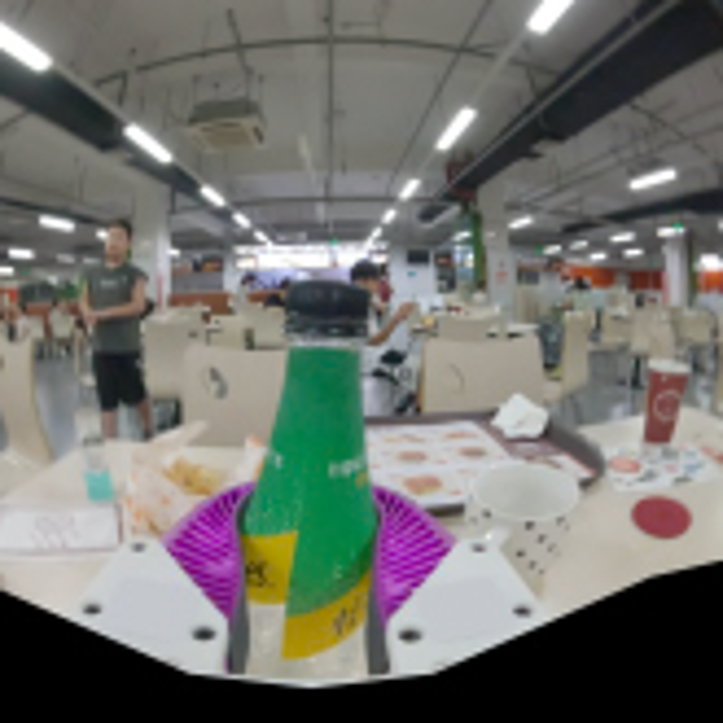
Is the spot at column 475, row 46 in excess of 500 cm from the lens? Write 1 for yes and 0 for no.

0

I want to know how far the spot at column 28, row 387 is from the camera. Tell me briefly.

It's about 83 cm away.

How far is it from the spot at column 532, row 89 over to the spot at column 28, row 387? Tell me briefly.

535 cm or so.

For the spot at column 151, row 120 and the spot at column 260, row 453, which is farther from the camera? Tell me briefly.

The spot at column 151, row 120 sits farther back.

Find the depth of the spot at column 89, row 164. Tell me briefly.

The spot at column 89, row 164 sits about 434 cm away.

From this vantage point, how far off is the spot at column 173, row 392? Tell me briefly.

Depth: 191 cm.

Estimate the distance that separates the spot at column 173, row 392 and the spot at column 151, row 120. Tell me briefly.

Approximately 426 cm.

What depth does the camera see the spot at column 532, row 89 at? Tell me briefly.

I'd estimate 343 cm.

